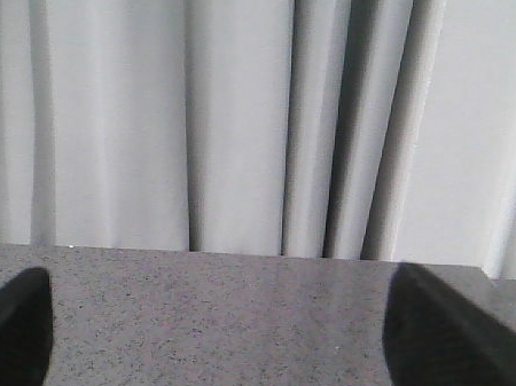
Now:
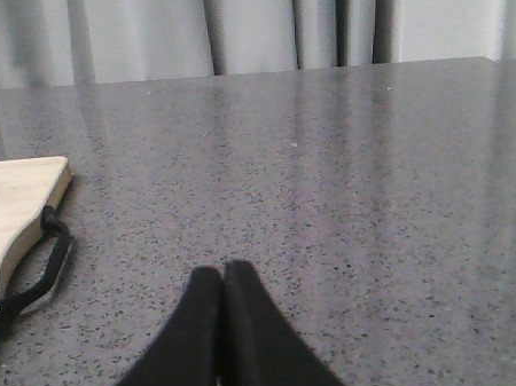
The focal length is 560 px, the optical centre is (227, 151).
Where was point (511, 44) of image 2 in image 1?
[511, 261]
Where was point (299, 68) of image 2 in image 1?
[282, 254]
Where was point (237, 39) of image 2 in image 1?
[219, 213]
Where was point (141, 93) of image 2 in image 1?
[103, 279]
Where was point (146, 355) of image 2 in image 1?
on the gripper
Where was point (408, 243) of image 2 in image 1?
out of view
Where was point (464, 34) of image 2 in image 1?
[463, 241]
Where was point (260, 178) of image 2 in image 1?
out of view
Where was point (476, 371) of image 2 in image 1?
out of view
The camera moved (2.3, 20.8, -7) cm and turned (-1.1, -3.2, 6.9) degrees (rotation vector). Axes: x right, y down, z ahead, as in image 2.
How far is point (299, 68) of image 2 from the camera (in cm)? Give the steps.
In image 1: (282, 254)
Lens distortion: small
Without the rotation = (282, 254) rotated by (1.1, 3.2, -6.9) degrees = (325, 234)
Shift in y = 234 - 68 = 166 px
Pixels from centre = 234 - 151 = 83 px
Depth = (focal length · move down - pixels from centre · move ahead) / shift = (560 · 20.8 - 83 · (-7)) / 166 = (11648 - (-581)) / 166 = 12229 / 166 = 73.7 cm
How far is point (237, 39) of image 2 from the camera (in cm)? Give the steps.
In image 1: (219, 213)
Lens distortion: small
Without the rotation = (219, 213) rotated by (1.1, 3.2, -6.9) degrees = (257, 201)
Shift in y = 201 - 39 = 162 px
Pixels from centre = 201 - 151 = 50 px
Depth = (focal length · move down - pixels from centre · move ahead) / shift = (560 · 20.8 - 50 · (-7)) / 162 = (11648 - (-350)) / 162 = 11998 / 162 = 74.1 cm
